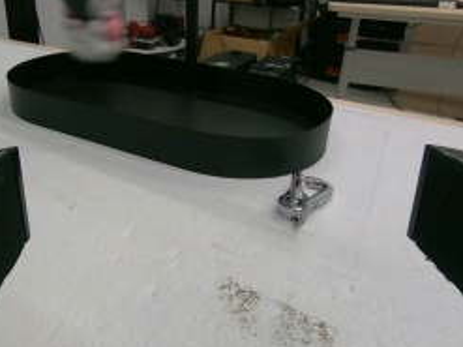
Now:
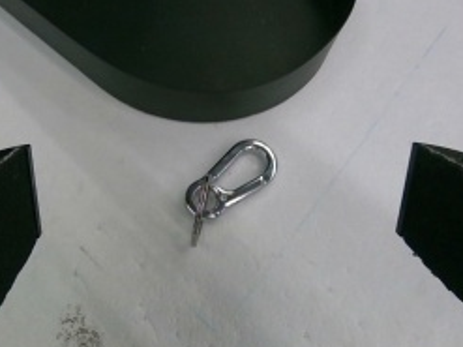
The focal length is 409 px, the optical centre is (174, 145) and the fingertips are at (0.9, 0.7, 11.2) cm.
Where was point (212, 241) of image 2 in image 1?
[311, 230]
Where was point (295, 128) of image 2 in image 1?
[328, 176]
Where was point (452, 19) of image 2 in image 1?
[390, 128]
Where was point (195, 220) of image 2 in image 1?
[291, 218]
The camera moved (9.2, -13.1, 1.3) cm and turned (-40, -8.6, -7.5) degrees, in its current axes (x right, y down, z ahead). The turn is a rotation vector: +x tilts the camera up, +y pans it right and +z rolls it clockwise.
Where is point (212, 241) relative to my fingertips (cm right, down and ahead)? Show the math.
Same point in image 1: (311, 230)
Lens distortion: small
With the camera's turn undone = (311, 230) rotated by (40, 8.6, 7.5) degrees = (410, -52)
Disparity in y = -52 - 241 = -293 px
Pixels from centre = -52 - 145 = -197 px
Depth = (focal length * move down - pixels from centre * move ahead) / disparity = (409 * (-13.1) - (-197) * 1.3) / (-293) = (-5357.9 - (-256.1)) / (-293) = -5101.8 / (-293) = 17.4 cm
Right of the camera = (x - centre x) * depth / focal length = (212 - 174) * 17.4 / 409 = 1.6 cm
Down from the camera = (y - centre y) * depth / focal length = (241 - 145) * 17.4 / 409 = 4.1 cm
Offset = (right, down, depth) - fingertips = (1.6, 4.1, 17.4) - (0.9, 0.7, 11.2) = (0.7, 3.4, 6.2) cm
Between the fingers? no
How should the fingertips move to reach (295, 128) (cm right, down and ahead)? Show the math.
Same point in image 1: (328, 176)
Lens distortion: small
With the camera's turn undone = (328, 176) rotated by (40, 8.6, 7.5) degrees = (464, -125)
Disparity in y = -125 - 128 = -253 px
Pixels from centre = -125 - 145 = -270 px
Depth = (focal length * move down - pixels from centre * move ahead) / disparity = (409 * (-13.1) - (-270) * 1.3) / (-253) = (-5357.9 - (-351)) / (-253) = -5006.9 / (-253) = 19.8 cm
Right of the camera = (x - centre x) * depth / focal length = (295 - 174) * 19.8 / 409 = 5.9 cm
Down from the camera = (y - centre y) * depth / focal length = (128 - 145) * 19.8 / 409 = -0.8 cm
Offset = (right, down, depth) - fingertips = (5.9, -0.8, 19.8) - (0.9, 0.7, 11.2) = (5.0, -1.5, 8.6) cm
Between the fingers? no
